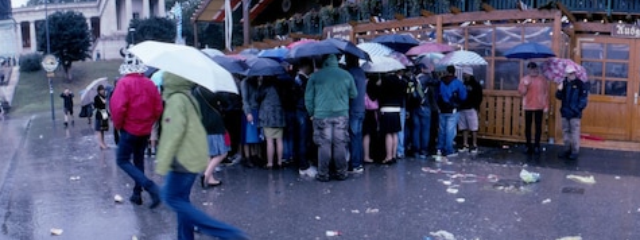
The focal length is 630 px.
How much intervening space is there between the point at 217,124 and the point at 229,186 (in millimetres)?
2901

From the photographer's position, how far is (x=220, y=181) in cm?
829

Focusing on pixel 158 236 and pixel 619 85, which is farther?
pixel 619 85

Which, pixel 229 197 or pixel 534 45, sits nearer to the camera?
pixel 229 197

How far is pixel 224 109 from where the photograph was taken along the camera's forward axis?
30.3 ft

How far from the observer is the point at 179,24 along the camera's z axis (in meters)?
23.7

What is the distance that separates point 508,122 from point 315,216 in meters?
6.77

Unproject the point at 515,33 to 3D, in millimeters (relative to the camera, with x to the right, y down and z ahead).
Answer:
(3727, -1657, 12128)

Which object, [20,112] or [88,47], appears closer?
[20,112]

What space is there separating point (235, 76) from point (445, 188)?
11.6 ft

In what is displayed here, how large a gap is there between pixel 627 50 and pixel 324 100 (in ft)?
22.4

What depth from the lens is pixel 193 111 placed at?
4.75 meters

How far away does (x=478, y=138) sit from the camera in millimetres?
12447

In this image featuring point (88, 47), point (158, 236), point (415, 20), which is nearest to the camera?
point (158, 236)

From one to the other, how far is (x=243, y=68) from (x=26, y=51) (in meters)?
69.6

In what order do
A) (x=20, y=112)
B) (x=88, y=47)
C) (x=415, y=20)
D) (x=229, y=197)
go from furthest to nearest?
(x=88, y=47) → (x=20, y=112) → (x=415, y=20) → (x=229, y=197)

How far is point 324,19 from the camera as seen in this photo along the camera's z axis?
755 inches

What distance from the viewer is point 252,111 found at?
9080 mm

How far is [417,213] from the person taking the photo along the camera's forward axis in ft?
21.4

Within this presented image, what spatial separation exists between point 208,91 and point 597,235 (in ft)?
12.1

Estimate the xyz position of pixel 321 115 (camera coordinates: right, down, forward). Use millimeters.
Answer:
(17, -59, 8097)

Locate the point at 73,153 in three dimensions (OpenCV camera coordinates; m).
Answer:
(-4.86, 0.65, 12.54)

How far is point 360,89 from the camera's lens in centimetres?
872
